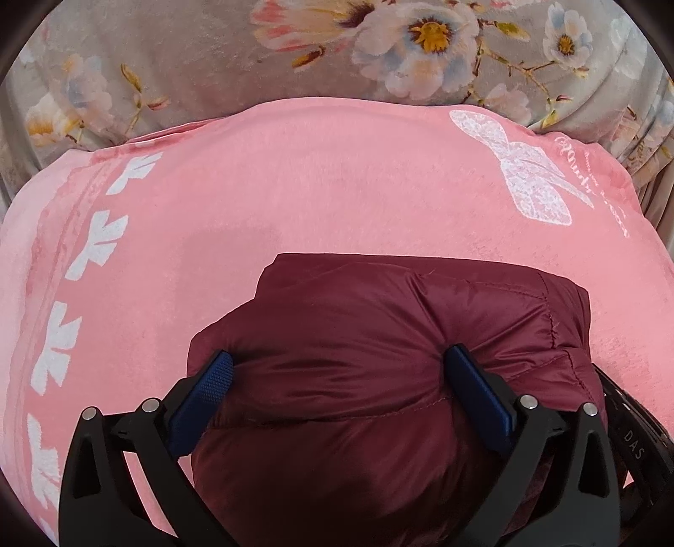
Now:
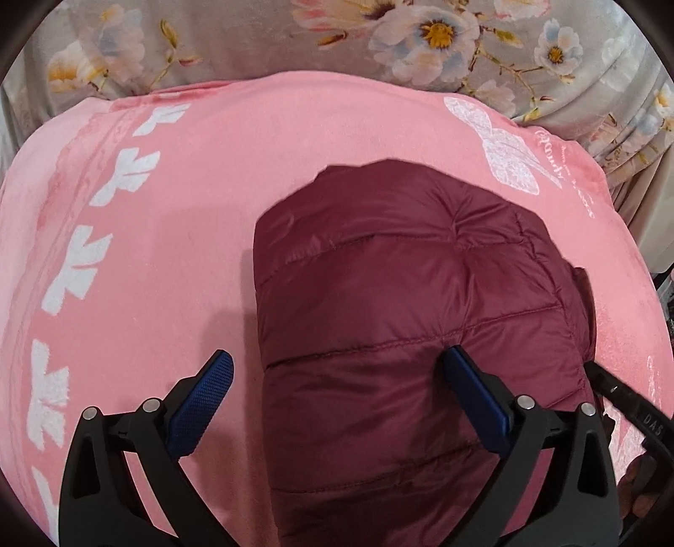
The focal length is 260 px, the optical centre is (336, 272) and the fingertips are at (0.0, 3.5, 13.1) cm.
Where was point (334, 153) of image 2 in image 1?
[308, 211]
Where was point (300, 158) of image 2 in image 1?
[266, 224]
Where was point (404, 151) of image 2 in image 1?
[399, 195]
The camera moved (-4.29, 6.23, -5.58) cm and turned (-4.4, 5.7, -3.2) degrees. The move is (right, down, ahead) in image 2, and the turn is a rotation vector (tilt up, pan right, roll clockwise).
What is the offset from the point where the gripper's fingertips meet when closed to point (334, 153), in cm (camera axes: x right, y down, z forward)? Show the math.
In image 1: (308, 211)
Lens distortion: small
With the camera's turn undone = (308, 211) rotated by (4.4, -5.7, 3.2) degrees = (285, 186)
Shift in x = 285 - 334 = -49 px
Pixels from centre = 285 - 336 = -51 px
Depth = (focal length × move right - pixels from centre × move ahead) / shift = (260 × (-4.29) - (-51) × (-5.58)) / (-49) = (-1115.4 - 284.58) / (-49) = -1399.98 / (-49) = 28.6 cm
Right of the camera ≈ -0.3 cm
Down from the camera ≈ -14.2 cm
Offset = (right, down, depth) - fingertips = (-0.3, -14.2, 28.6) - (0.0, 3.5, 13.1) = (-0.3, -17.7, 15.5) cm
Between the fingers? no
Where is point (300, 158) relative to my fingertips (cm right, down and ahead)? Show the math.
In image 1: (266, 224)
Lens distortion: small
With the camera's turn undone = (266, 224) rotated by (4.4, -5.7, 3.2) degrees = (239, 196)
Shift in x = 239 - 300 = -61 px
Pixels from centre = 239 - 336 = -97 px
Depth = (focal length × move right - pixels from centre × move ahead) / shift = (260 × (-4.29) - (-97) × (-5.58)) / (-61) = (-1115.4 - 541.26) / (-61) = -1656.66 / (-61) = 27.2 cm
Right of the camera ≈ -4.1 cm
Down from the camera ≈ -12.9 cm
Offset = (right, down, depth) - fingertips = (-4.1, -12.9, 27.2) - (0.0, 3.5, 13.1) = (-4.1, -16.4, 14.1) cm
Between the fingers? no
